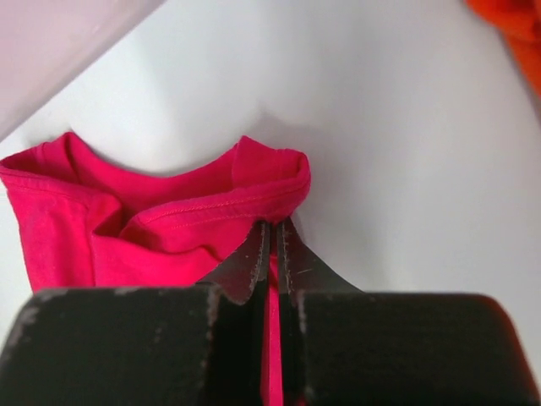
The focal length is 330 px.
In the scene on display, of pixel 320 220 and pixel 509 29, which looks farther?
pixel 320 220

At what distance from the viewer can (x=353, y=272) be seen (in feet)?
0.60

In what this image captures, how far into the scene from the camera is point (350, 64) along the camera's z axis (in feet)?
0.55

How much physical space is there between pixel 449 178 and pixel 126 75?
21.2 cm

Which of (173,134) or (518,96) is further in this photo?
(173,134)

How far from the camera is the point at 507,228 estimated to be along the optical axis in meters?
0.15

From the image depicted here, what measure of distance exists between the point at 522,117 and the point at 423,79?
0.147 ft

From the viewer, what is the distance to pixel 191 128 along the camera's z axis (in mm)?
214

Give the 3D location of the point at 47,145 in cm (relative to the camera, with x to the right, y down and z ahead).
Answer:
(-16.1, -4.1, 23.2)

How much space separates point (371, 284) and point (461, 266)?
4.5 cm

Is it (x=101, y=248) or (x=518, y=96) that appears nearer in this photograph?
(x=518, y=96)

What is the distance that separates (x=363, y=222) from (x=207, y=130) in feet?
0.36

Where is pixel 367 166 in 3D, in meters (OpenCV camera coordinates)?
(0.048, -0.019, 0.172)

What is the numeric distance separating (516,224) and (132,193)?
21.4 cm

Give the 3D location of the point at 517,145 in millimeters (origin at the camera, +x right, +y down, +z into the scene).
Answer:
(107, -25, 144)

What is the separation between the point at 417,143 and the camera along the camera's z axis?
16.1 centimetres

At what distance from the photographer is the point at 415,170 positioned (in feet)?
0.54

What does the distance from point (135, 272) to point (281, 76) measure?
145 mm

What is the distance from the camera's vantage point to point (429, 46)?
152mm

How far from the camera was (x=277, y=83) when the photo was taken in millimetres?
185

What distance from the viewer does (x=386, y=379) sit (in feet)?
0.10
